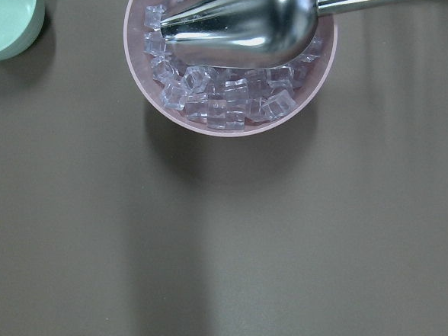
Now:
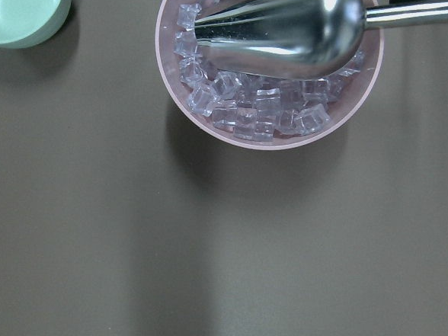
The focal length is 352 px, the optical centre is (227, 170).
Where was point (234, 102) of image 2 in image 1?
[205, 95]
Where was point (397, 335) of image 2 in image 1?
[378, 302]
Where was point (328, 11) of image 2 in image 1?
[282, 1]
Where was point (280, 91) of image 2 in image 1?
[246, 81]
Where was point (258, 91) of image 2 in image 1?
[226, 83]
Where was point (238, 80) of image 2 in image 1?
[207, 74]
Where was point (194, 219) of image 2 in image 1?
[179, 209]
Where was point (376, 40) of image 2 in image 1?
[330, 25]
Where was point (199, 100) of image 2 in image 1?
[170, 95]
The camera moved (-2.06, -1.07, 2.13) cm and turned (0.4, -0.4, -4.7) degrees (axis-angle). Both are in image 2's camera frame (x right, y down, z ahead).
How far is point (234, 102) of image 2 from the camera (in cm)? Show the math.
In image 1: (205, 95)
Lens distortion: small
Corrected for the turn = (205, 95) rotated by (-0.4, 0.4, 4.7) degrees = (214, 96)
Disparity in x = 214 − 234 = -20 px
Pixels from centre = 214 − 227 = -13 px
Depth = (focal length × move right − pixels from centre × move ahead) ÷ disparity = (352 × (-2.06) − (-13) × 2.13) ÷ (-20) = (-725.12 − (-27.69)) ÷ (-20) = -697.43 ÷ (-20) = 34.9 cm
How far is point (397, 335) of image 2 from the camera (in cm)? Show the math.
In image 1: (378, 302)
Lens distortion: small
Corrected for the turn = (378, 302) rotated by (-0.4, 0.4, 4.7) degrees = (370, 317)
Disparity in x = 370 − 397 = -27 px
Pixels from centre = 370 − 227 = 143 px
Depth = (focal length × move right − pixels from centre × move ahead) ÷ disparity = (352 × (-2.06) − 143 × 2.13) ÷ (-27) = (-725.12 − 304.59) ÷ (-27) = -1029.71 ÷ (-27) = 38.1 cm
